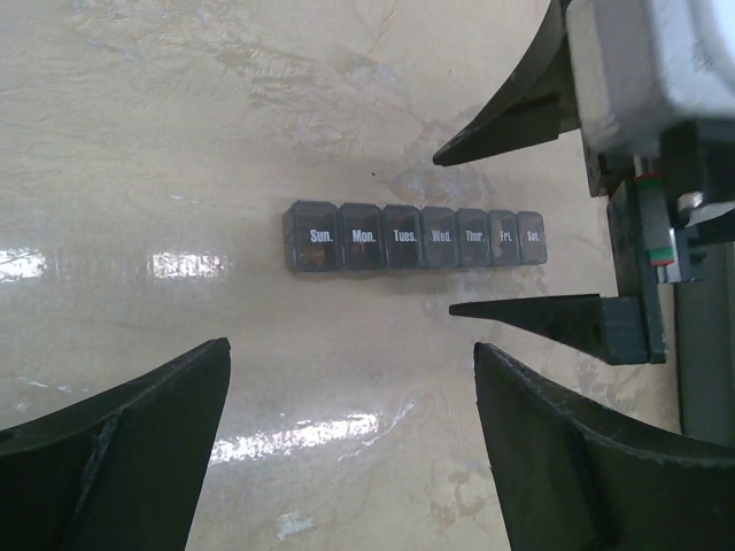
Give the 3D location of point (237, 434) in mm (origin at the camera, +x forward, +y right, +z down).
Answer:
(235, -72, 82)

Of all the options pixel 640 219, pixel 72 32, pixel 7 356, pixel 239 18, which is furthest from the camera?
pixel 239 18

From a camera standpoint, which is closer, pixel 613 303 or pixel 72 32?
pixel 613 303

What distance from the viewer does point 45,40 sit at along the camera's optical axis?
21.0 cm

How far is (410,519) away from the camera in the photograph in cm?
28.1

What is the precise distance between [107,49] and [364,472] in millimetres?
269

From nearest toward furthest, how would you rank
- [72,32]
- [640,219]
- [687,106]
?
[687,106] < [640,219] < [72,32]

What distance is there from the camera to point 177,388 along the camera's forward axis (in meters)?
0.108

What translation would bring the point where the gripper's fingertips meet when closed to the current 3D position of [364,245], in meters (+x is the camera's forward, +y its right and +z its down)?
(0.110, 0.002, -0.044)

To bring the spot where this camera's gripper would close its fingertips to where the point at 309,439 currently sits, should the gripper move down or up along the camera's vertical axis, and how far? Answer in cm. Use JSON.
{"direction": "down", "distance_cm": 6.7}

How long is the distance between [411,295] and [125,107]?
0.194m

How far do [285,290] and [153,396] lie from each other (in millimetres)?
161

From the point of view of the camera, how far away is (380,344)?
0.283 meters

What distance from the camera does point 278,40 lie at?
0.270 meters

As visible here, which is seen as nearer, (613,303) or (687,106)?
(687,106)

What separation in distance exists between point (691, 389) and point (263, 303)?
16.68 inches

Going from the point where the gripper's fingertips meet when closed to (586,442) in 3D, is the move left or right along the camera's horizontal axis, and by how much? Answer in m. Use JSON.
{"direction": "right", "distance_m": 0.043}

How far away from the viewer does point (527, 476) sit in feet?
0.323

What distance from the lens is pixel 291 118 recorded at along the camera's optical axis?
268mm

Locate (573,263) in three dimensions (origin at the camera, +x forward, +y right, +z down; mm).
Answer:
(385, 172, -14)

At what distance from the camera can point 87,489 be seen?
74 millimetres

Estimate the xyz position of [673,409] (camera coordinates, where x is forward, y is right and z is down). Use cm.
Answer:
(44.1, 29.8, 13.0)

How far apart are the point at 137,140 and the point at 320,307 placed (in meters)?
0.131

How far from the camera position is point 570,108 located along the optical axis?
0.209m

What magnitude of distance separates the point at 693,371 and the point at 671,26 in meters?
0.448

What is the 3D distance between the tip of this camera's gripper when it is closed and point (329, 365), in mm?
121

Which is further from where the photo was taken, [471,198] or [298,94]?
[471,198]
